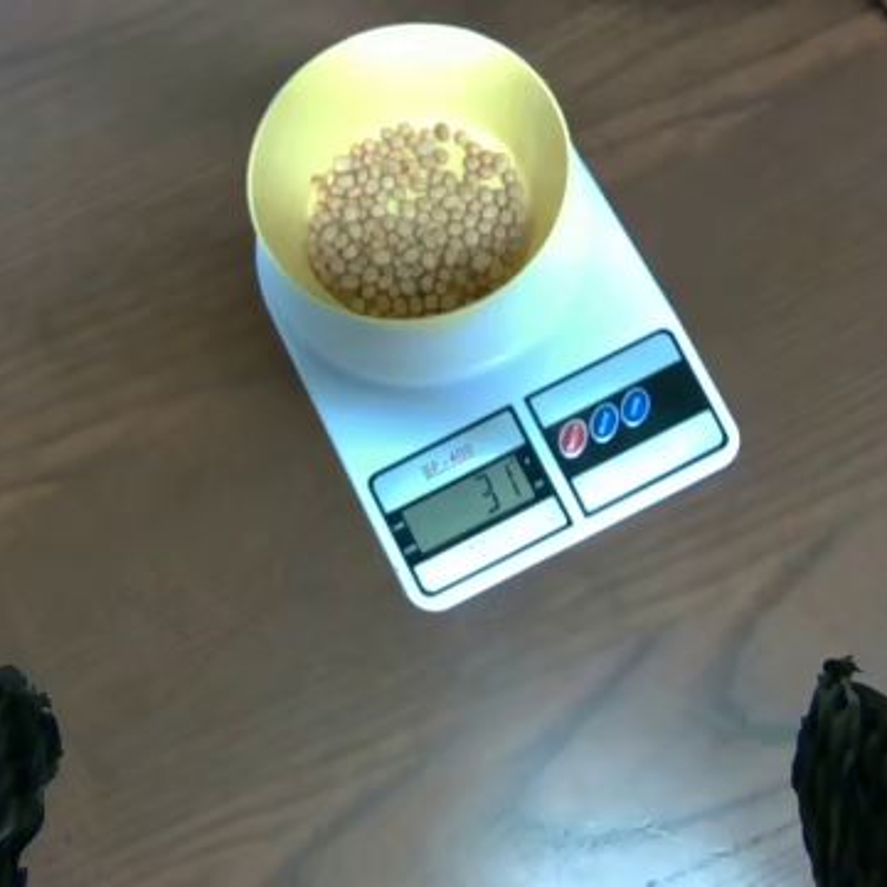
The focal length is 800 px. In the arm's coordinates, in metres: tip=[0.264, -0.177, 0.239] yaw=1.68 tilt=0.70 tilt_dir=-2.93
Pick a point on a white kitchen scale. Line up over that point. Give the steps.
White kitchen scale: at (506, 459)
Going straight down, the gripper lands at: (475, 663)
Offset right in the picture: about 0.012 m
Offset up in the picture: about 0.082 m
Picture right, in the arm's axes = (cos(yaw), sin(yaw)) = (cos(1.68), sin(1.68)) = (-0.109, 0.994)
Picture up, in the arm's axes = (-sin(yaw), cos(yaw)) = (-0.994, -0.109)
Move = offset right * picture right + offset up * picture up = 0.012 * (-0.109, 0.994) + 0.082 * (-0.994, -0.109) = (-0.083, 0.003) m
Target = tip + move = (0.264, -0.177) + (-0.083, 0.003) = (0.181, -0.174) m
Length of the move = sqrt((-0.083)^2 + 0.003^2) = 0.083 m
Already lined up (within 0.02 m)? 0.083 >= 0.02, so no
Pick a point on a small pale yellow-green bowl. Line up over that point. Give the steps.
Small pale yellow-green bowl: at (422, 75)
Going straight down, the gripper lands at: (475, 663)
Offset right in the picture: about -0.019 m
Offset up in the picture: about 0.220 m
Picture right, in the arm's axes = (cos(yaw), sin(yaw)) = (cos(1.68), sin(1.68)) = (-0.109, 0.994)
Picture up, in the arm's axes = (-sin(yaw), cos(yaw)) = (-0.994, -0.109)
Move = offset right * picture right + offset up * picture up = -0.019 * (-0.109, 0.994) + 0.220 * (-0.994, -0.109) = (-0.217, -0.043) m
Target = tip + move = (0.264, -0.177) + (-0.217, -0.043) = (0.047, -0.220) m
Length of the move = sqrt((-0.217)^2 + (-0.043)^2) = 0.221 m
Already lined up (within 0.02 m)? 0.221 >= 0.02, so no
